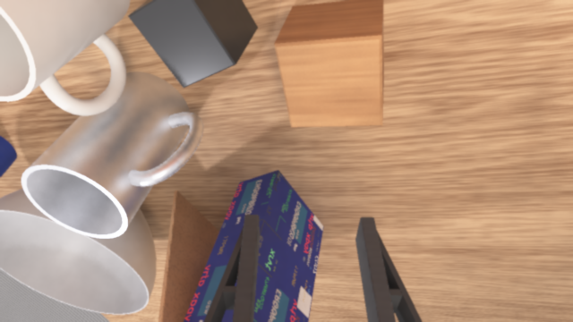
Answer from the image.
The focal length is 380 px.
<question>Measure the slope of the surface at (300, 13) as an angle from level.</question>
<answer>90°</answer>
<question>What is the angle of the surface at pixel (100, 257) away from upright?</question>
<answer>36°</answer>
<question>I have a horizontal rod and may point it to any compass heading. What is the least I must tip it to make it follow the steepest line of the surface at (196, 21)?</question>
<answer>0°</answer>
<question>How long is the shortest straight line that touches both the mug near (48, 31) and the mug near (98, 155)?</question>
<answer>0.3 in</answer>
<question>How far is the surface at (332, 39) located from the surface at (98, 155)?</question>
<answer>6.3 in</answer>
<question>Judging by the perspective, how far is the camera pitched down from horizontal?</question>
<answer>46°</answer>
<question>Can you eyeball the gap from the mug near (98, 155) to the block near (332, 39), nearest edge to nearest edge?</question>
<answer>2.7 in</answer>
